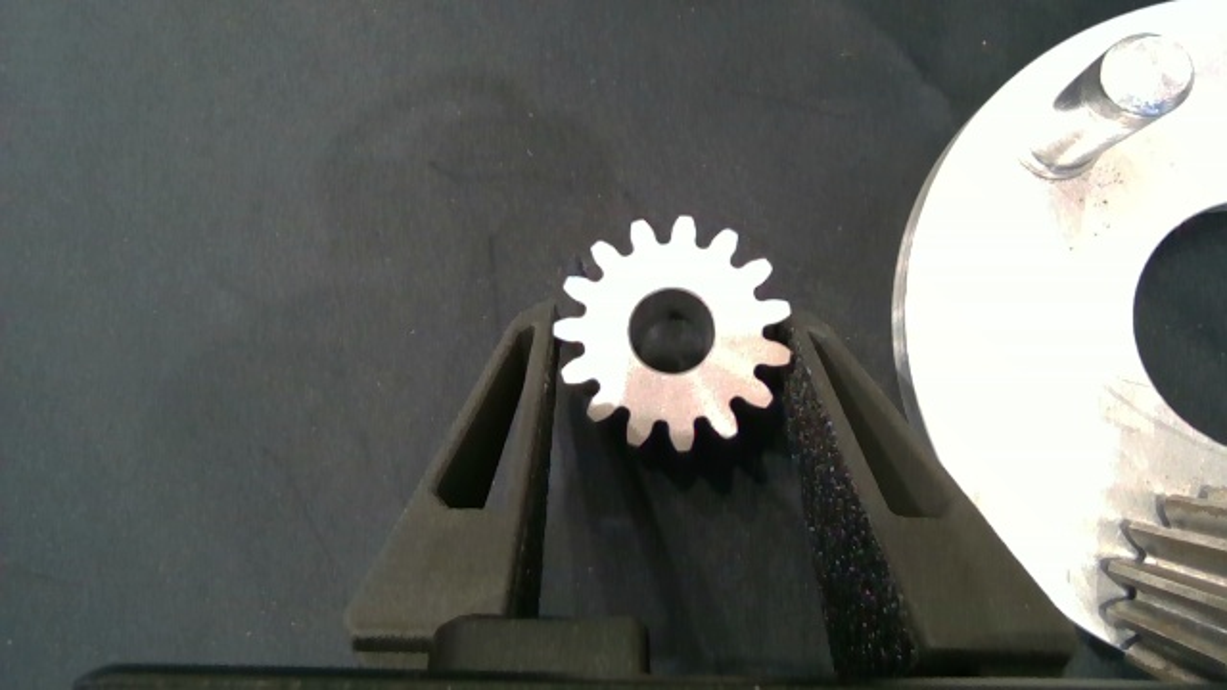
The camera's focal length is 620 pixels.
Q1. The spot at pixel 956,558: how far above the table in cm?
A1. 6.0

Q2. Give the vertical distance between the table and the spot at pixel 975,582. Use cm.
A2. 6.2

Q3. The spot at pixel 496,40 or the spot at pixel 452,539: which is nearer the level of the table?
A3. spot at pixel 496,40

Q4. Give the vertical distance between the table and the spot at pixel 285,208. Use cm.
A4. 0.0

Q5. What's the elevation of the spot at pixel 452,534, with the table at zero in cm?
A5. 6.3

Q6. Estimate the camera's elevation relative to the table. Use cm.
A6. 13.6

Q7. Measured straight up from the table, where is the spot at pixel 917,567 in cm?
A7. 6.1

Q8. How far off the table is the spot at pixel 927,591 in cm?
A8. 6.3

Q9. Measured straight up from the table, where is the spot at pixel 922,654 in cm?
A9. 6.7

